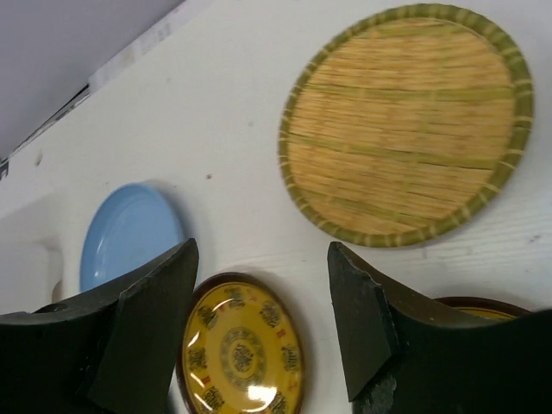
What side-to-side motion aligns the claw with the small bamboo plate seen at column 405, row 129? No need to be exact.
4 in right to line up with the small bamboo plate seen at column 405, row 129.

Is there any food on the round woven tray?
No, the woven tray is empty.

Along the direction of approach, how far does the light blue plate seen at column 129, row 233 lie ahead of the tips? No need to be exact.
7 in.

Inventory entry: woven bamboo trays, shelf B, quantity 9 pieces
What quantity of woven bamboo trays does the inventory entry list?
9 pieces

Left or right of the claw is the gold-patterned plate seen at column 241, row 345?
I'd say left.

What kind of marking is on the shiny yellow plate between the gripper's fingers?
It has a dark round motif in the middle with a ring of smaller dark motifs around it.

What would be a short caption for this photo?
Assorted round plates on a white table

